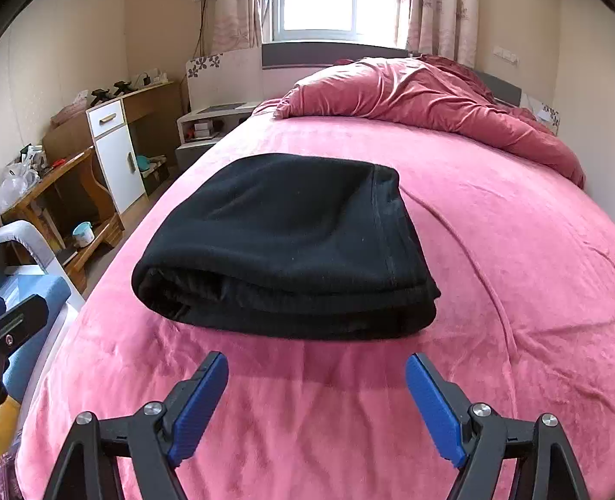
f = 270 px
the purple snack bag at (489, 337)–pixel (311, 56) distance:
Not in this picture
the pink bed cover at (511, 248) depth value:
33.6 centimeters
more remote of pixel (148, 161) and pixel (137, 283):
Pixel (148, 161)
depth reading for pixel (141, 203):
134.6 centimeters
